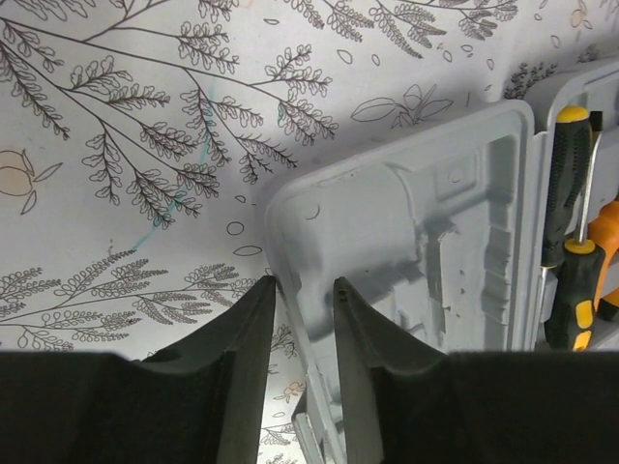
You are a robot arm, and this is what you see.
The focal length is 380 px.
Of the pair the surface at (417, 352) and the surface at (357, 199), the one farther out is the surface at (357, 199).
The estimated depth of the surface at (415, 236) from the camera is 16.7 cm.
A straight line from the surface at (415, 236) to the surface at (254, 357) would be 10.1 cm long.
The surface at (198, 135) sits 12.4 cm from the camera.
A straight line from the surface at (357, 199) to the surface at (547, 335) would be 18.2 cm long.
Relative to the camera, the surface at (254, 357) sits at a depth of 9.1 cm.
